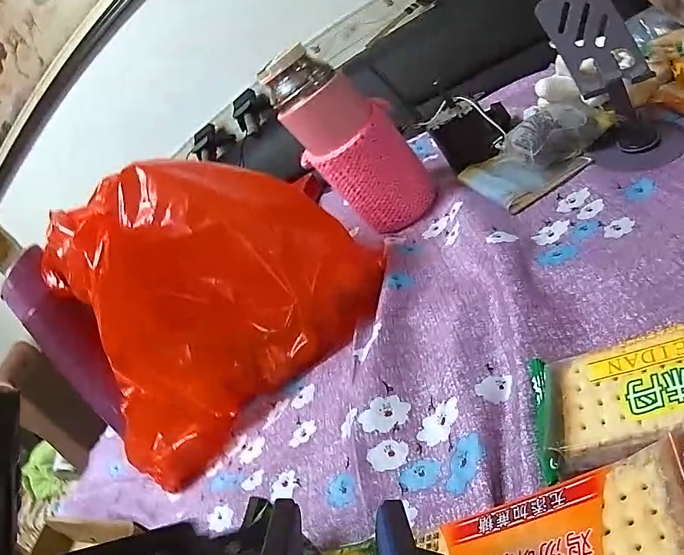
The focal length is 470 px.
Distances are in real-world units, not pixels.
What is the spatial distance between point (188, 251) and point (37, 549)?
33.3 centimetres

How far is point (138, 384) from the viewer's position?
0.32 metres

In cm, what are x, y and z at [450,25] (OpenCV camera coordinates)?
(31.8, -78.1, 126.4)

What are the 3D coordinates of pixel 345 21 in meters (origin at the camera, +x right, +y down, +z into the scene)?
(0.014, -0.894, 1.457)

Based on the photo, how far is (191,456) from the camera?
32.5 centimetres

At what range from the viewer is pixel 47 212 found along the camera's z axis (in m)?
1.99

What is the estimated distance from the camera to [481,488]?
0.17 m

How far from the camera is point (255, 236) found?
0.32 metres

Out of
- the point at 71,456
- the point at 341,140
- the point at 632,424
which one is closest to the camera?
the point at 632,424

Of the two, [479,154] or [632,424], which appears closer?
[632,424]

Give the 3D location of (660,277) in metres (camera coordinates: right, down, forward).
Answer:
(0.157, -0.009, 0.198)

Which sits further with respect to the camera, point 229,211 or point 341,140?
point 341,140

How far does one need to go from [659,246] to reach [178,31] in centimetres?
176.4

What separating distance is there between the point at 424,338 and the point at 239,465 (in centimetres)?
15.3

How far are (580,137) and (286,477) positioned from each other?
1.060 ft

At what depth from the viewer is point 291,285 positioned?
32.2 cm

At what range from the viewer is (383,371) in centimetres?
26.3

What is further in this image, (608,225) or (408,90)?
(408,90)

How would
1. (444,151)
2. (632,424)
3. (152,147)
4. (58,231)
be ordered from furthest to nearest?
(152,147)
(444,151)
(58,231)
(632,424)

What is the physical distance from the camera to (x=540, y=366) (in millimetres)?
194

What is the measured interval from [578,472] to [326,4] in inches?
64.77

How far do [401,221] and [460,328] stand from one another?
0.18 meters

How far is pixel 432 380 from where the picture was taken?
24.6 centimetres
